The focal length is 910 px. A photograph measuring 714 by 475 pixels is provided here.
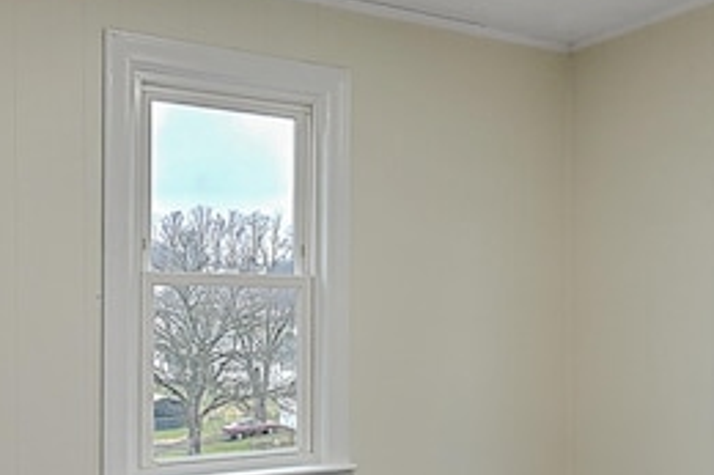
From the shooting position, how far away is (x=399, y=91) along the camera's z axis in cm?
387

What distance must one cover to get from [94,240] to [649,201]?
2282 millimetres

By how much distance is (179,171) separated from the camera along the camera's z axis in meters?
3.41

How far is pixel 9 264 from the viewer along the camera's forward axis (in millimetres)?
2963

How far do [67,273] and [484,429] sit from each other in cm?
194

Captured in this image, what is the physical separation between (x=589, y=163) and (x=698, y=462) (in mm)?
1416

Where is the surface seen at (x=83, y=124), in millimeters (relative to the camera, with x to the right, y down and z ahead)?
(-931, -374, 3138)

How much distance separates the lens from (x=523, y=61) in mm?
4227

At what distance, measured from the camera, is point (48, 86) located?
3.09 m

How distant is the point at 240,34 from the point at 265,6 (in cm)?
16

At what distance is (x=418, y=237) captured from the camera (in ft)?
12.7

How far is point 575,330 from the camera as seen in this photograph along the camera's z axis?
425 centimetres

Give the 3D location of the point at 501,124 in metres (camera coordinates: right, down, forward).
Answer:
(0.64, -0.49, 4.14)

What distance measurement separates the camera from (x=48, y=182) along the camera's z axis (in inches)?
121

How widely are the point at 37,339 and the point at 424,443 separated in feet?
5.48

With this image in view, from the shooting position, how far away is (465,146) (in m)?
4.03

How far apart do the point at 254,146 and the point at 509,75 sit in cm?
129

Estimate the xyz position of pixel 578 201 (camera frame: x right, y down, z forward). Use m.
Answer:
(1.02, -0.15, 4.29)
